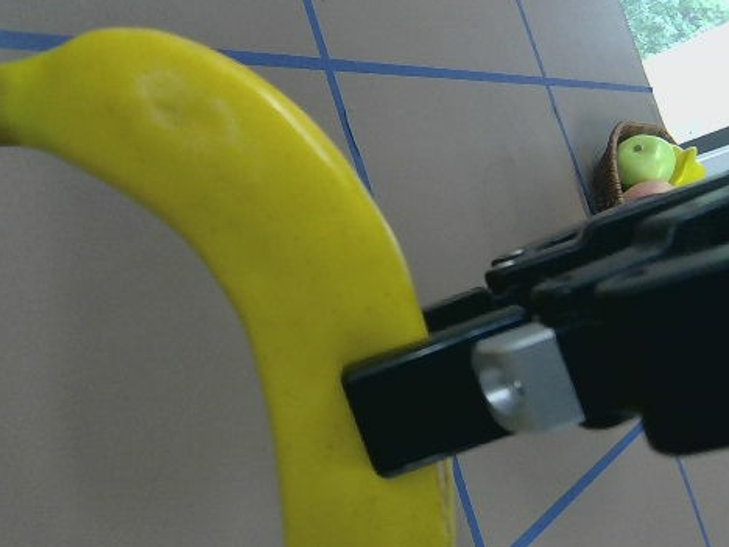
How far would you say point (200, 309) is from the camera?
405 mm

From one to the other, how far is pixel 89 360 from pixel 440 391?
0.865 ft

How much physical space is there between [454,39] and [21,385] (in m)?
0.55

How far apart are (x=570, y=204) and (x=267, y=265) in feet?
2.38

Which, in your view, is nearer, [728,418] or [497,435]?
[728,418]

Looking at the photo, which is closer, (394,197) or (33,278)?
(33,278)

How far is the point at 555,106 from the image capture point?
863 mm

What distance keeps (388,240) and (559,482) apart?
55.7cm

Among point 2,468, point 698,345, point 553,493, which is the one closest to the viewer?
point 698,345

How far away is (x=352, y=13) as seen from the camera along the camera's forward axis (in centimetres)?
59.5

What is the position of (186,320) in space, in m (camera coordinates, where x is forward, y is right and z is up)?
(0.396, -0.099, -0.026)

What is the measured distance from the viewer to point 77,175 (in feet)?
1.20

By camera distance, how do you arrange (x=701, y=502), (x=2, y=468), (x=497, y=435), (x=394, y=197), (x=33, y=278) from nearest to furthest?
(x=497, y=435)
(x=2, y=468)
(x=33, y=278)
(x=394, y=197)
(x=701, y=502)

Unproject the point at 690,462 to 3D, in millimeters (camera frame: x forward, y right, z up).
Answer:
(878, 380, -220)

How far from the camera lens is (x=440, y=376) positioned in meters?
0.13

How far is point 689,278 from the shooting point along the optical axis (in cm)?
10.6

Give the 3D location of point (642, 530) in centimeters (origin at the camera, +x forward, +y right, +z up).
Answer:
(74.0, 27.3, -25.3)

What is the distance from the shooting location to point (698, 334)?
0.11 m

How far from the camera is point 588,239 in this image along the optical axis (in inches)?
6.53

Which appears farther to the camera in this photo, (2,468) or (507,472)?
(507,472)

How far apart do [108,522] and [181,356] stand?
0.09 m

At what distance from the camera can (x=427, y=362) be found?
0.13 metres

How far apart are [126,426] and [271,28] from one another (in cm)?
30.2
